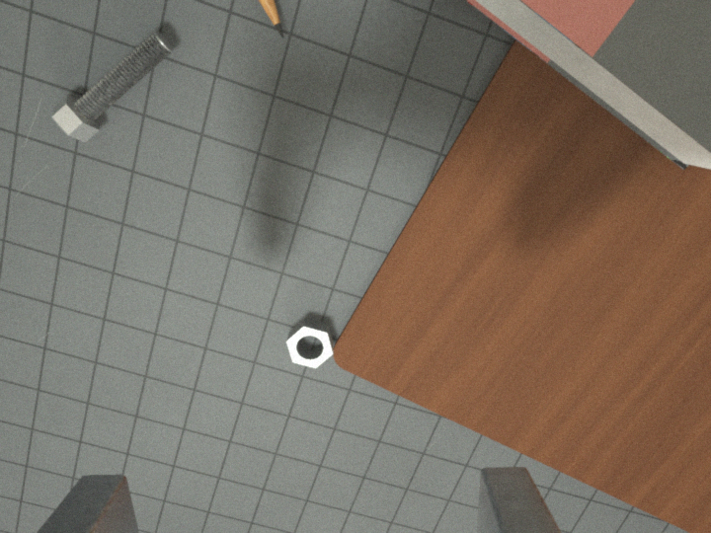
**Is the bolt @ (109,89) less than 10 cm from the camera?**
no

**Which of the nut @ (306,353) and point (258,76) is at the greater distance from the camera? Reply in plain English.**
Of the nut @ (306,353) and point (258,76), the more remote from the camera is the nut @ (306,353).

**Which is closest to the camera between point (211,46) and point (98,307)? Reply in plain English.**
For point (211,46) versus point (98,307), closer to the camera is point (211,46).

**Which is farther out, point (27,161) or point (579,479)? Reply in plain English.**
In terms of distance to the camera, between point (27,161) and point (579,479) the larger belongs to point (579,479).

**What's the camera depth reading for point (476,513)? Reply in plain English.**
The camera sees point (476,513) at a depth of 23.7 cm.

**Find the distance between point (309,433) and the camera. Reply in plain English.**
Point (309,433) lies at roughly 22.2 cm from the camera.

